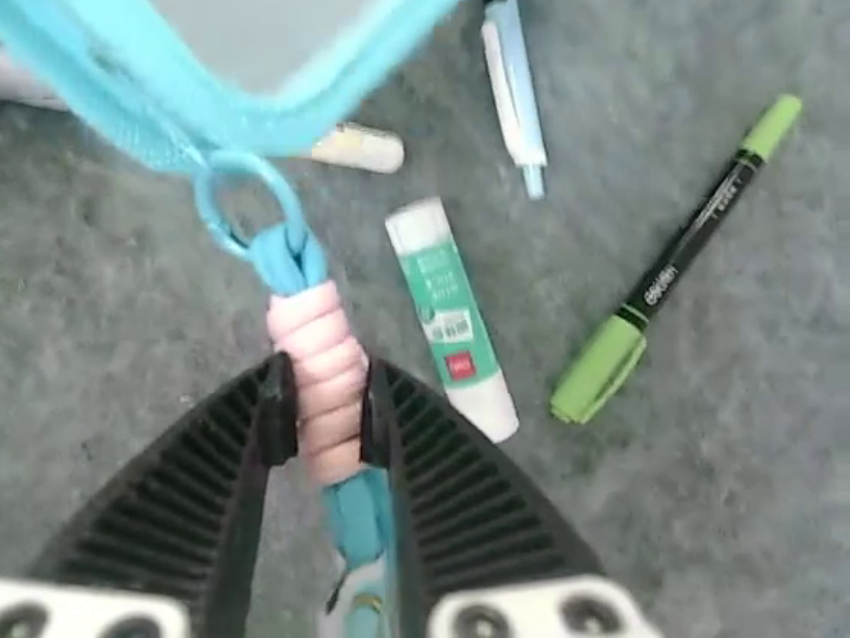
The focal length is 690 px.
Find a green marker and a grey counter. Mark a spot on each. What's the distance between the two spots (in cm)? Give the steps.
Green marker: at (674, 263), depth ≈ 24.8 cm
Grey counter: at (743, 517), depth ≈ 26.7 cm
Gap across the image ≈ 10.4 cm
Depth gap = 26.7 - 24.8 = 1.9 cm
Distance = √(gap across the image² + depth gap²) = √(10.4² + 1.9²) = 10.6 cm
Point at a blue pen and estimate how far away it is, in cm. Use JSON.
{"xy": [512, 74], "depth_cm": 22.7}
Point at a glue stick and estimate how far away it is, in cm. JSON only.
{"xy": [451, 319], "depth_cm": 22.9}
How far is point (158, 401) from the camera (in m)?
0.227
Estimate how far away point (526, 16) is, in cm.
23.5
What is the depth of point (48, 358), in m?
0.220
